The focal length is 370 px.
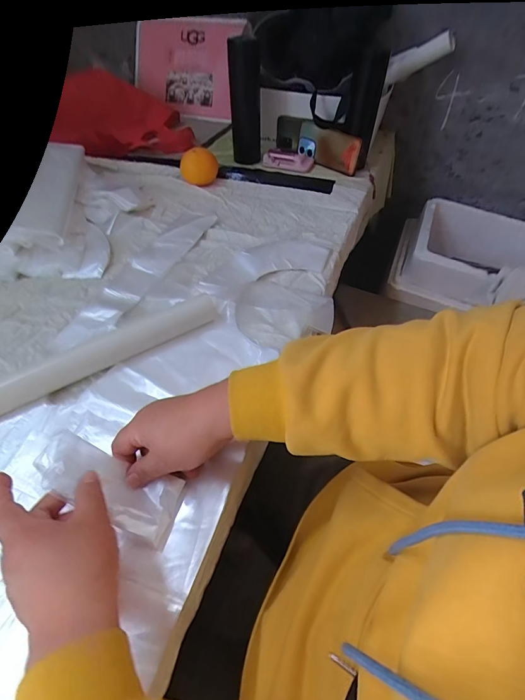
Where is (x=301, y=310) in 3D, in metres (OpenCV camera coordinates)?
(0.054, -0.055, 0.519)

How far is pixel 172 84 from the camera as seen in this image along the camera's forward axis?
3.186 feet

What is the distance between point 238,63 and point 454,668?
2.833ft

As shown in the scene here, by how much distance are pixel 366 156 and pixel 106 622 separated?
86.3 cm

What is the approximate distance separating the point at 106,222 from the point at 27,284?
0.174 metres

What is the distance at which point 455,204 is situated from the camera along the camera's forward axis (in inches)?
36.44

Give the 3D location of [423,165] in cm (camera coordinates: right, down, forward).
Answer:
(40.5, -46.3, 93.3)

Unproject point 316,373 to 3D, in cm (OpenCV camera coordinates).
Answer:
(4.2, 1.8, 28.9)

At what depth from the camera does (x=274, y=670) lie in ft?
0.987

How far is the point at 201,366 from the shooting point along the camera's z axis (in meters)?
0.462

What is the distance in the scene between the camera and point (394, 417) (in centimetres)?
27.6

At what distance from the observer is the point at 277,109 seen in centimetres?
78.6

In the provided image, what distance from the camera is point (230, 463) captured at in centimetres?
37.5

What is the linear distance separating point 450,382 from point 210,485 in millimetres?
235

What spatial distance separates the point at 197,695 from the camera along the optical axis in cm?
42.0

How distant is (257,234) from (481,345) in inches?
17.81

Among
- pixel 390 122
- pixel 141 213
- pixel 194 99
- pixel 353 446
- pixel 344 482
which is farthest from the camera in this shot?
pixel 194 99

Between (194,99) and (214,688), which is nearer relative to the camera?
(214,688)

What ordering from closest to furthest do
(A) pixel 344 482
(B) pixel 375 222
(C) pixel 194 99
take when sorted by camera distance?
(A) pixel 344 482
(C) pixel 194 99
(B) pixel 375 222

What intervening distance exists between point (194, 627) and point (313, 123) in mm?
877

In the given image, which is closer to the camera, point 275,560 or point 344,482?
point 344,482

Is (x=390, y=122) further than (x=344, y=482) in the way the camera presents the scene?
Yes

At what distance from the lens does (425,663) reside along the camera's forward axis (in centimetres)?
17.6
